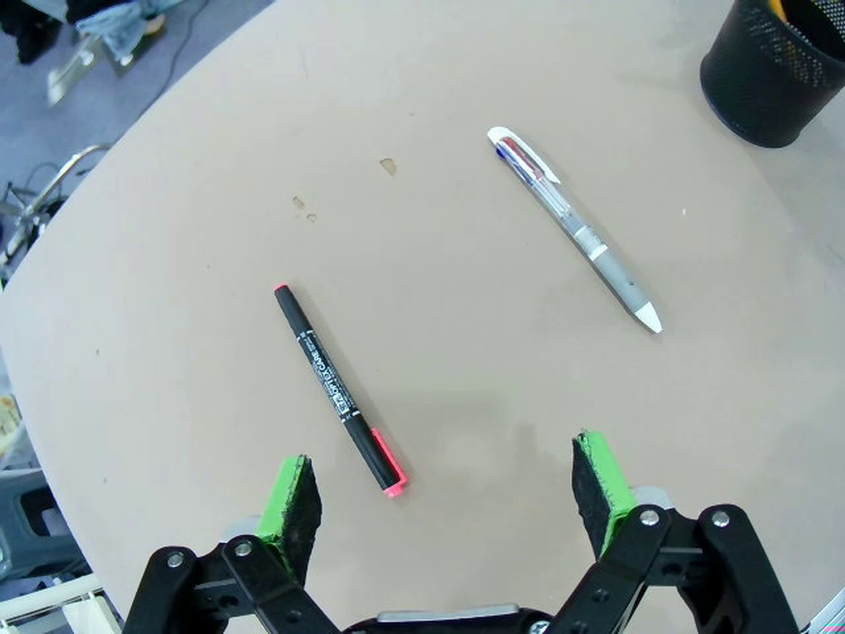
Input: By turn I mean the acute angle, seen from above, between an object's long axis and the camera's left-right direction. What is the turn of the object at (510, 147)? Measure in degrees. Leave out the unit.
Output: 55
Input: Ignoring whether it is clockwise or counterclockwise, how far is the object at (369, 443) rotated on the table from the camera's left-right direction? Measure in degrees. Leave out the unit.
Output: 57
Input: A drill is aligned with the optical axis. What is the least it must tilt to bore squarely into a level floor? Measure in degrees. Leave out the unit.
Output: 12
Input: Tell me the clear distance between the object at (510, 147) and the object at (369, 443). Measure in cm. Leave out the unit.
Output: 13.8
